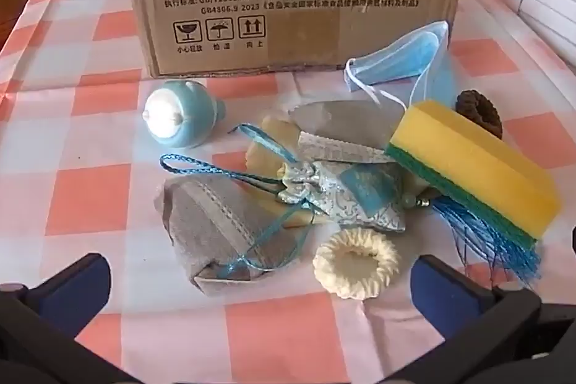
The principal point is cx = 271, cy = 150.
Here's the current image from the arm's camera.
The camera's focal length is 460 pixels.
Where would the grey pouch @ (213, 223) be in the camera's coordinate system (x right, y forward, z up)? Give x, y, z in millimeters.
(-26, 242, -39)
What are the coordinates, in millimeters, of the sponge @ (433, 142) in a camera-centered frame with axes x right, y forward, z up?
(89, 229, 3)
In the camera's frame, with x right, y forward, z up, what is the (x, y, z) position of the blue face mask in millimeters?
(120, 334, 74)
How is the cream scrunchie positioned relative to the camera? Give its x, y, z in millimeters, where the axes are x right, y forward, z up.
(43, 224, -66)
